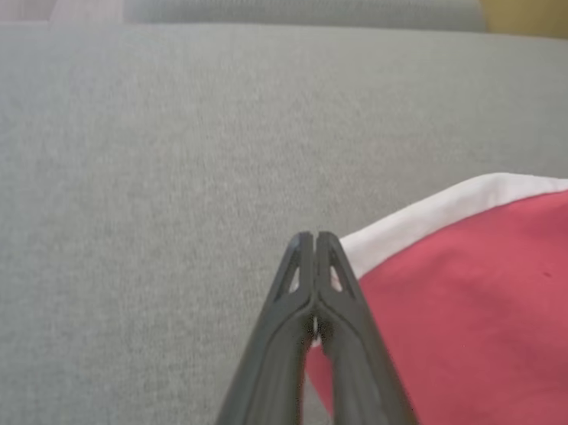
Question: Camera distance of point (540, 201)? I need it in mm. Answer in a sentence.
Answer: It's about 147mm away.

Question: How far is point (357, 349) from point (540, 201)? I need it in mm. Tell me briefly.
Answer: ~126mm

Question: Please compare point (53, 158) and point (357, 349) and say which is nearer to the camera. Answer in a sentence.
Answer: It looks like point (357, 349) is nearer.

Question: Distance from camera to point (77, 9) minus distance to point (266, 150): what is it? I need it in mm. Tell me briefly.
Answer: by 850mm

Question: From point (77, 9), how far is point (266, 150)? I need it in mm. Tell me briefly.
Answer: Around 1160mm.

